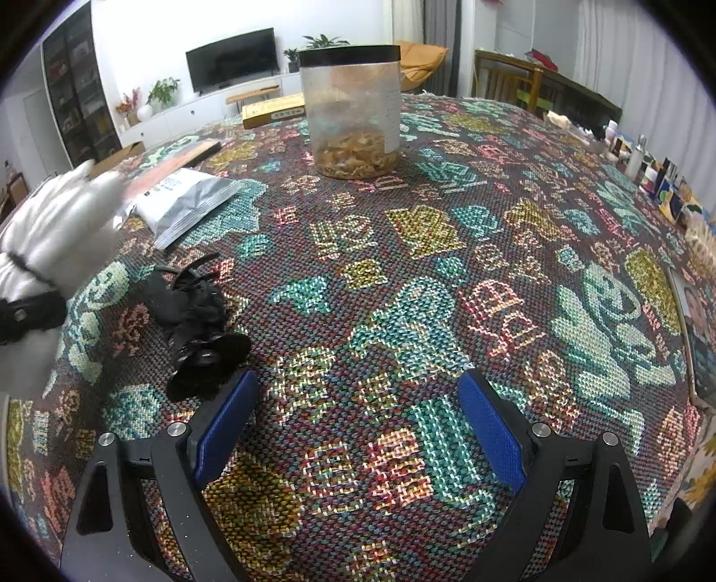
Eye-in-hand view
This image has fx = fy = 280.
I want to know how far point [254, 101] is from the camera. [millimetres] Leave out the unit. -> 1934
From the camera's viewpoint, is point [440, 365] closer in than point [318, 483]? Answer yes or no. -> No
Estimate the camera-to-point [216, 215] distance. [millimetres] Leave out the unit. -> 200
